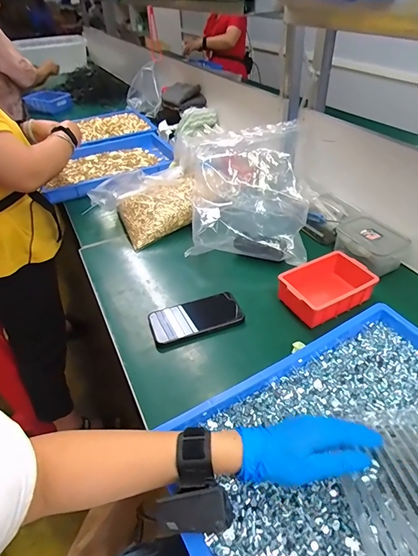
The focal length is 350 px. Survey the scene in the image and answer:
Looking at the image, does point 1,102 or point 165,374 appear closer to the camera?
point 165,374

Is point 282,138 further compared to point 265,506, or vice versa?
point 282,138

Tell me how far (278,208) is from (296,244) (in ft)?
0.359

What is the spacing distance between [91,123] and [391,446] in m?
1.316

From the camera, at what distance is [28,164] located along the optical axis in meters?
0.793

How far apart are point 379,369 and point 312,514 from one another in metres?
0.232

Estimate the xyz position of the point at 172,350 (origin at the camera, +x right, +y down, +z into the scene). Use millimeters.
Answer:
(-60, 121, 584)

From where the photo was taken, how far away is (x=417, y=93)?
64.35 inches

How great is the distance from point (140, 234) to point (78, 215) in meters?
0.247

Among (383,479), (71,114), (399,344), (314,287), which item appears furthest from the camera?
(71,114)

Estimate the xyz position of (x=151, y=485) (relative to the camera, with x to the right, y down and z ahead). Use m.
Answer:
(-0.059, 0.213, 0.364)

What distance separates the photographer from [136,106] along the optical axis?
145.3 cm

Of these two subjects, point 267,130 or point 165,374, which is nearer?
point 165,374

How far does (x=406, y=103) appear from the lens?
1655 millimetres

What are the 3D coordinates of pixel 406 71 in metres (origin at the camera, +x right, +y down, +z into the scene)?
(0.897, -0.940, 1.567)

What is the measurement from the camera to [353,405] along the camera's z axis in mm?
479

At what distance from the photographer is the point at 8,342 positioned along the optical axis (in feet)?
3.382

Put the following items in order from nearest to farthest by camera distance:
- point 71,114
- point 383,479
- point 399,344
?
point 383,479 < point 399,344 < point 71,114

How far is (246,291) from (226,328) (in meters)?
0.200

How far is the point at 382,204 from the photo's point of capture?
807mm

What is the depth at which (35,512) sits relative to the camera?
1.110 feet

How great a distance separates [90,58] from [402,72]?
6.298ft

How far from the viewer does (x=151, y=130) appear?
1250mm
